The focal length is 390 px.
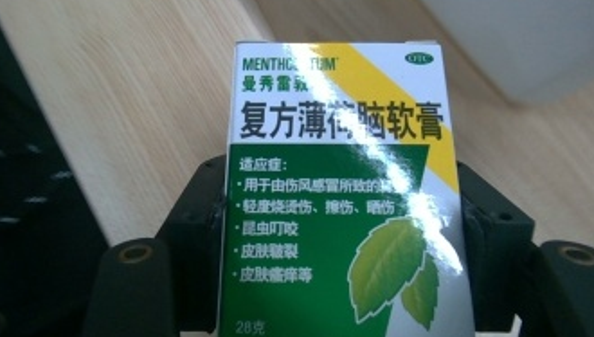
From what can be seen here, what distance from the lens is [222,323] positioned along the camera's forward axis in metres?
0.07

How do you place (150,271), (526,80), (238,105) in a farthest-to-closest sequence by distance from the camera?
(526,80) → (238,105) → (150,271)

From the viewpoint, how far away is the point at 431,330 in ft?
0.24

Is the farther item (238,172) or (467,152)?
(467,152)

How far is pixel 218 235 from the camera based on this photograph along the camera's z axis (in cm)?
7.6

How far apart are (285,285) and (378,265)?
0.060 feet

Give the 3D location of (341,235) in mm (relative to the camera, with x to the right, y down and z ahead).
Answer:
(9, 13, 77)

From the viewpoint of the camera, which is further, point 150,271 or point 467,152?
point 467,152

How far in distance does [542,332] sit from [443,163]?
0.113 ft

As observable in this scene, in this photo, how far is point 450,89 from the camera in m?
0.15

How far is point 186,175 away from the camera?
14.0 centimetres

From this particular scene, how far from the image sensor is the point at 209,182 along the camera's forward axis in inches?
3.40

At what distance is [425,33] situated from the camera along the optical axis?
0.501 ft

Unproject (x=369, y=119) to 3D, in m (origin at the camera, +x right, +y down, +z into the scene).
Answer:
(0.016, -0.011, 0.085)

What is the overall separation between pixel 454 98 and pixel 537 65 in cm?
2.9

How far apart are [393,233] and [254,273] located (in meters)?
0.03

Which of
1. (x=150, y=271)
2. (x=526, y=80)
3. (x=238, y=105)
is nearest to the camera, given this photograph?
(x=150, y=271)

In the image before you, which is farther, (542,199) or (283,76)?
(542,199)

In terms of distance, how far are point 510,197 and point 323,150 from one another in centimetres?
9.1

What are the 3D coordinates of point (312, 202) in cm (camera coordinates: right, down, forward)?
(0.3, 0.7, 7.9)

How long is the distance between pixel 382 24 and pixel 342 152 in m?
0.09

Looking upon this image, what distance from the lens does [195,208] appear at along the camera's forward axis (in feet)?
0.25

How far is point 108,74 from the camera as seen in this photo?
14.7cm
